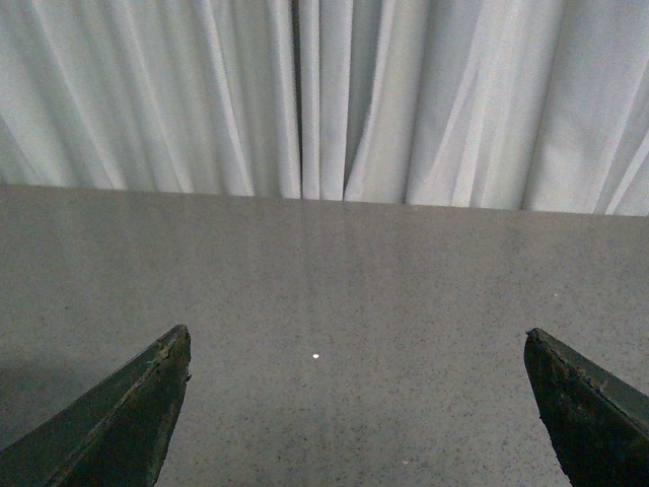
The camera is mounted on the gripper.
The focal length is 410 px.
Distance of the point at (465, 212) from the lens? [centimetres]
66 cm.

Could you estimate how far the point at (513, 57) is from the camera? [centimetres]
Around 53 cm.

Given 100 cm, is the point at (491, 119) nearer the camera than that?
Yep.

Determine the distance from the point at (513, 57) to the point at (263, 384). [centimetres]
Approximately 52 cm.

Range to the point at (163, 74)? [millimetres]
Estimated at 640 mm.

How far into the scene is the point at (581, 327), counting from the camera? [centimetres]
Around 43 cm.

